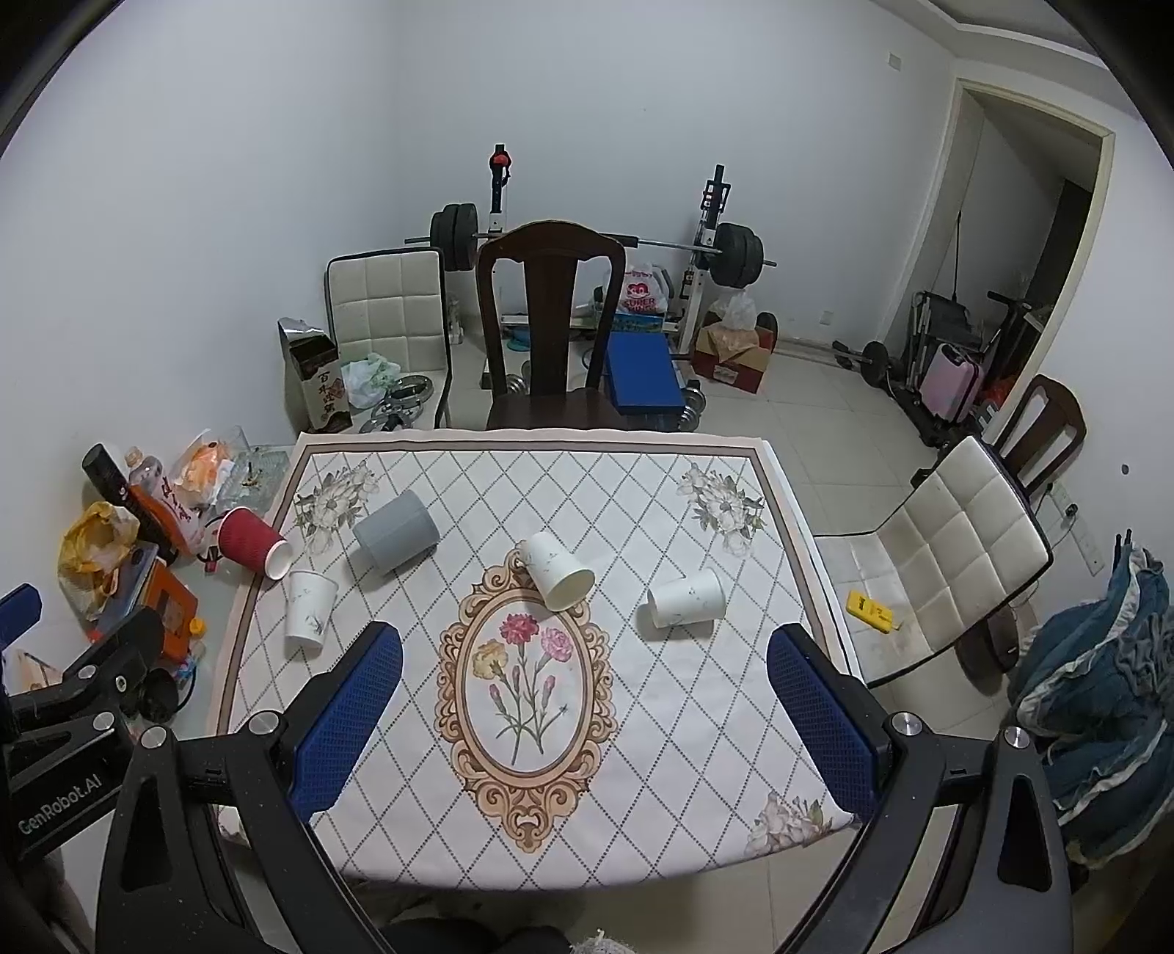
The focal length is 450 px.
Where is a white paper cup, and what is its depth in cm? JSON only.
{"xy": [560, 574], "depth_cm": 53.9}
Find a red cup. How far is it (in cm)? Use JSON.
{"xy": [250, 541], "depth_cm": 51.8}
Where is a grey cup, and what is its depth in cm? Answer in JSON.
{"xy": [401, 528], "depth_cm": 55.7}
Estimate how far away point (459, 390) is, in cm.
200.6
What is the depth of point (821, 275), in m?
2.23
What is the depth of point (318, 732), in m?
0.07
